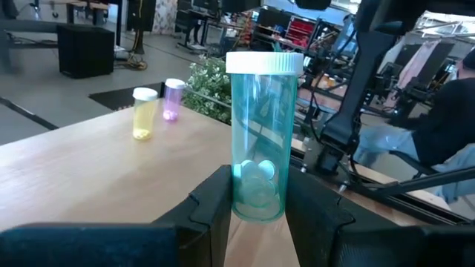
**Question:** Suppose a robot labels objects in order along a horizontal pass, and the green medicine bottle seen at (260, 133) gets an earlier label than the pink bottle seen at (173, 99). Did it start at the left or right?
**Answer:** right

**Question:** If depth is the z coordinate along the optical axis, pointing away from the lens, is the depth of the yellow bottle seen at (144, 112) higher than that of the green medicine bottle seen at (260, 133)?
**Answer:** yes

**Question:** Should a gripper that must stay clear of the pink bottle seen at (173, 99) avoid moving left from the green medicine bottle seen at (260, 133), as seen by the camera?
**Answer:** yes

**Question:** Would it be correct to say the pink bottle seen at (173, 99) sits farther from the lens than the green medicine bottle seen at (260, 133)?
**Answer:** yes

**Question:** As a diptych made by cutting this image in two, which panel omits the yellow bottle seen at (144, 112), right or left?
**Answer:** right

